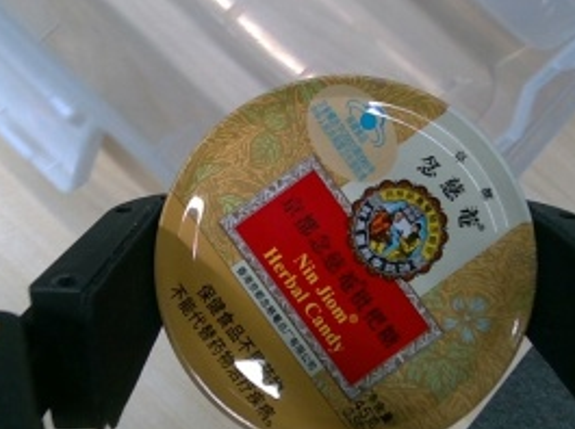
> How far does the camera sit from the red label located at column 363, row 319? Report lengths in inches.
2.9 in
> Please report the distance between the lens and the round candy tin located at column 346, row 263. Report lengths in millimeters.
73 mm
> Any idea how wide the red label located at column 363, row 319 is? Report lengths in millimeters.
12 mm
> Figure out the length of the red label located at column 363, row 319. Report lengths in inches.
1.2 in
